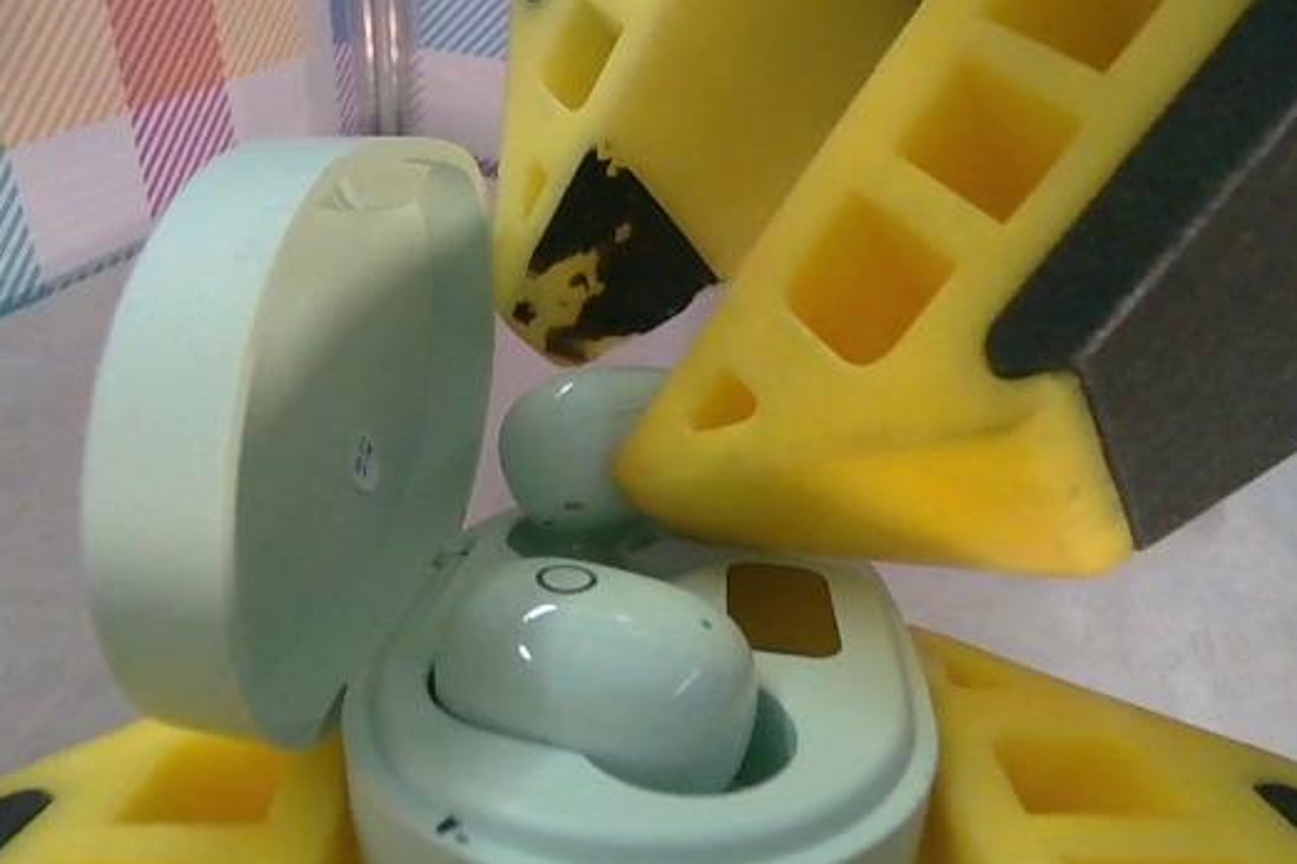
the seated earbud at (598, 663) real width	1.1 cm.
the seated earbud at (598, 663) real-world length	2.0 cm.
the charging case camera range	5.7 cm.
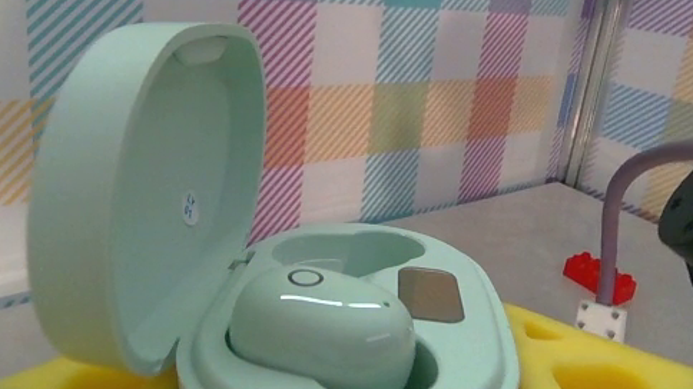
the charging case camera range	7.3 cm.
